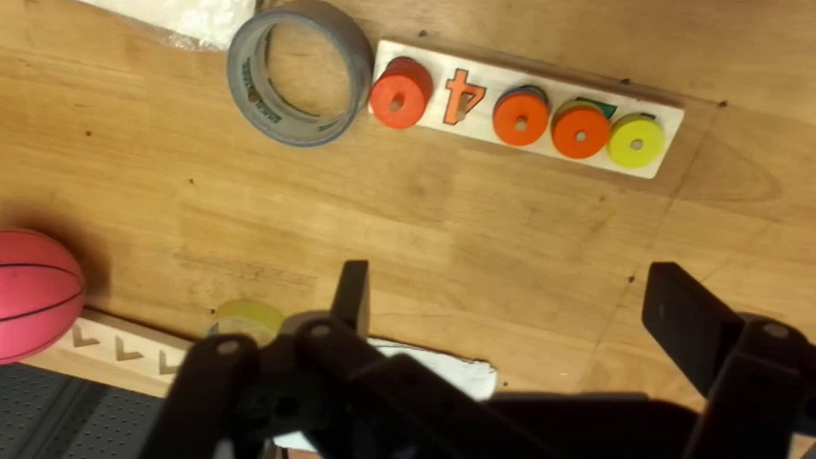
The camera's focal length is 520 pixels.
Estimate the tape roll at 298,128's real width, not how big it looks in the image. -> 8.9 cm
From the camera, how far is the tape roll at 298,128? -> 36.9 cm
